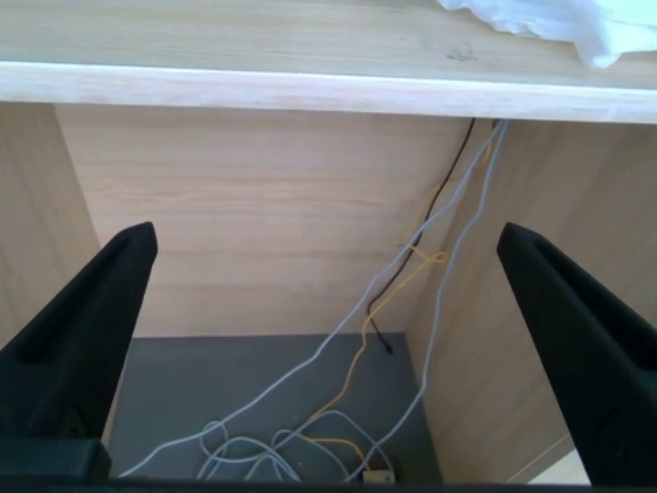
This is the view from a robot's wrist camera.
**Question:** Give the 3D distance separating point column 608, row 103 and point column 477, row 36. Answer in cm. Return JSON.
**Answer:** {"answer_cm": 7.3}

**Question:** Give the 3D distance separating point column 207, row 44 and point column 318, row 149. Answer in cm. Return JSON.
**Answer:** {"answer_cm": 62.4}

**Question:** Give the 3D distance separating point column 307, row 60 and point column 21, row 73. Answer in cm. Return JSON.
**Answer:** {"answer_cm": 11.8}

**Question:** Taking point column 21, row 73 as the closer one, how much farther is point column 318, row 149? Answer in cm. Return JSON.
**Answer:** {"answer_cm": 65.1}

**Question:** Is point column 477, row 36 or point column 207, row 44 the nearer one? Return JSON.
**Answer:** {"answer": "point column 207, row 44"}

